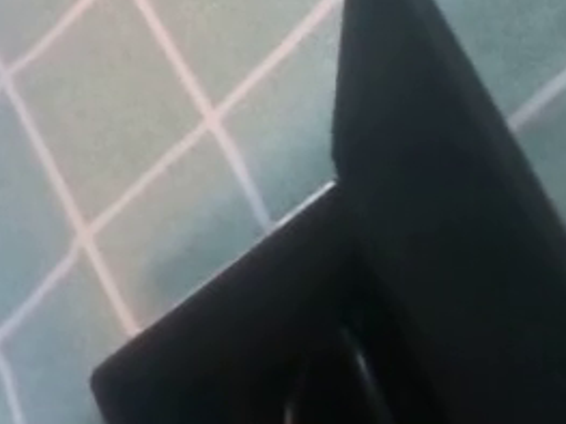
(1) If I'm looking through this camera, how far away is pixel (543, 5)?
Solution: 27.2 centimeters.
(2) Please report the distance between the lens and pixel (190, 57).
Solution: 33.2 centimeters.
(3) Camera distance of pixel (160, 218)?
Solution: 33.0 centimeters.
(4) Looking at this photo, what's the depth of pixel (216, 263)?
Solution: 31.5 centimeters.
